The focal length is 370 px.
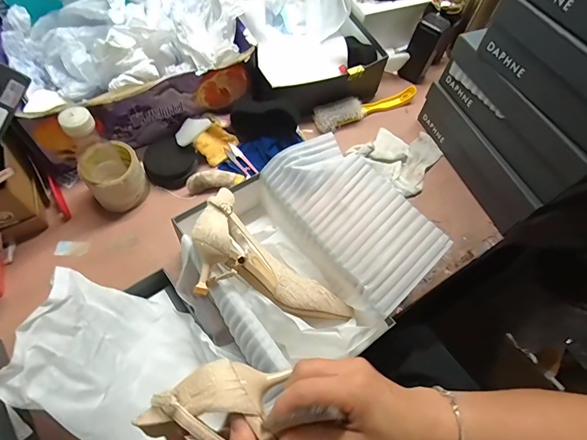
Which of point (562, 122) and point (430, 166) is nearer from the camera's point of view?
point (562, 122)

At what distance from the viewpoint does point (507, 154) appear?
0.58m

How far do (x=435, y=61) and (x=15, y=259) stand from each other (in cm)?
88.5

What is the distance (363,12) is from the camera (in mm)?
757

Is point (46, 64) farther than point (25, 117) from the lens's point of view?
Yes

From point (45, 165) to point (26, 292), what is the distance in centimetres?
20.5

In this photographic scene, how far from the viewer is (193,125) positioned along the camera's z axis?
0.63 meters

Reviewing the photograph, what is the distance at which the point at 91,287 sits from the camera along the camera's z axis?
18.77 inches

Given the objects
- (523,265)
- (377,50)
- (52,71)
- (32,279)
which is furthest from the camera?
(523,265)

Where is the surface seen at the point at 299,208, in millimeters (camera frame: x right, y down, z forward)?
(8, -17, 527)

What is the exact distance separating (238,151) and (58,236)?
13.09 inches

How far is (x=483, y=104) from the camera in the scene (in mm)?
596

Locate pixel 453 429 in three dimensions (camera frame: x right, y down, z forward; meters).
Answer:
(0.126, 0.165, 0.293)

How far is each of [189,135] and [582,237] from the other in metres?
0.89

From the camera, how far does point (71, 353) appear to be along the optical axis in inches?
15.70

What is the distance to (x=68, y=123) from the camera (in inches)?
18.56

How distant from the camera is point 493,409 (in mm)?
320

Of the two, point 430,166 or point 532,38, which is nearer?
point 532,38

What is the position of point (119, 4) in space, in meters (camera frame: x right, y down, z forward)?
(-0.268, -0.333, 0.554)

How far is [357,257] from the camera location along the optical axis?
0.49 meters

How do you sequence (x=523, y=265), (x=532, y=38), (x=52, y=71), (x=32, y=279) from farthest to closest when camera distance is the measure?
(x=523, y=265), (x=52, y=71), (x=32, y=279), (x=532, y=38)

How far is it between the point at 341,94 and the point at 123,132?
1.353 feet

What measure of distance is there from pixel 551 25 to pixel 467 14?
0.37m
